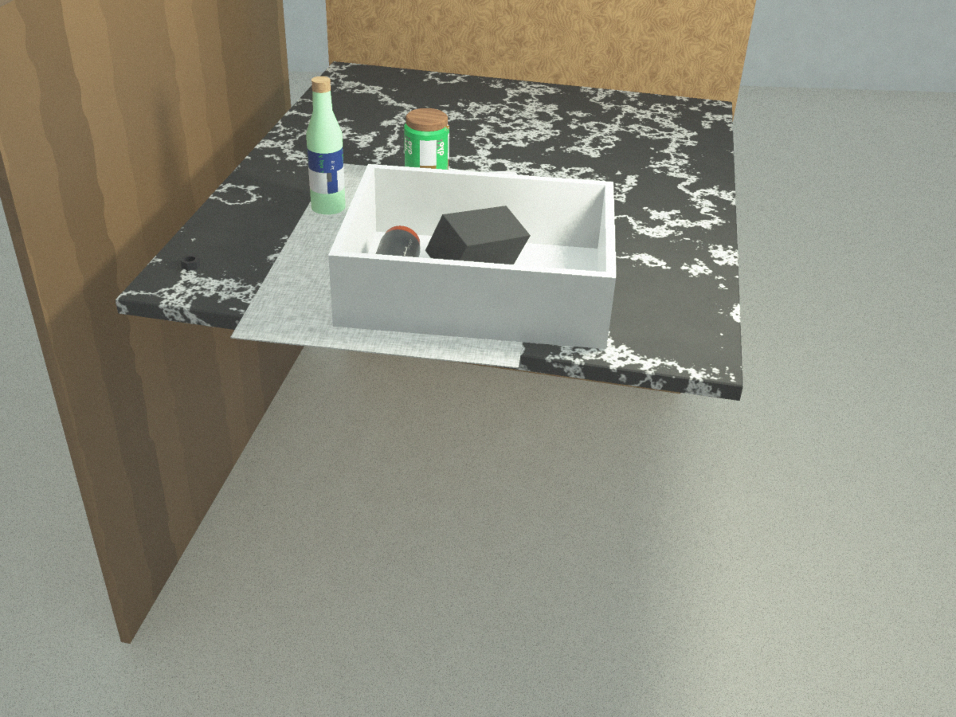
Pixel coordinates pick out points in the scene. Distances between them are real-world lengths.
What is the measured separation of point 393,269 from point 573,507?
1.13 meters

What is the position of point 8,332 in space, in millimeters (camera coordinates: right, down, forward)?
(-1342, -74, 2860)

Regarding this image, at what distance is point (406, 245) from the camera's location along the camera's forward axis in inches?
60.57

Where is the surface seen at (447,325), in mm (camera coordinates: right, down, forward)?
(-44, -48, 1446)

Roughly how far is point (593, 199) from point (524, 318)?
1.005ft

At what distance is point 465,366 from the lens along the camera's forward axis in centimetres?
280.1

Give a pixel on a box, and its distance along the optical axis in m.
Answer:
(479,237), 1.502 m

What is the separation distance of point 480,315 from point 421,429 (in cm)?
118.0

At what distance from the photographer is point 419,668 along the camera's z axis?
77.93 inches

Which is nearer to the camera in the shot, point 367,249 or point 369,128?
point 367,249

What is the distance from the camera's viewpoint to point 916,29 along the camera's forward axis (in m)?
4.51

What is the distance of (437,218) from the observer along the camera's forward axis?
1.67 metres

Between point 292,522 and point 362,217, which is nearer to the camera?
point 362,217

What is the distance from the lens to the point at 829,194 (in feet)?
12.35

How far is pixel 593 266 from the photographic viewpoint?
1.63 meters

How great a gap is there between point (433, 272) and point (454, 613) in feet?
3.14

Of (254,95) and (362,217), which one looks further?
(254,95)

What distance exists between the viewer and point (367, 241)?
5.327 ft
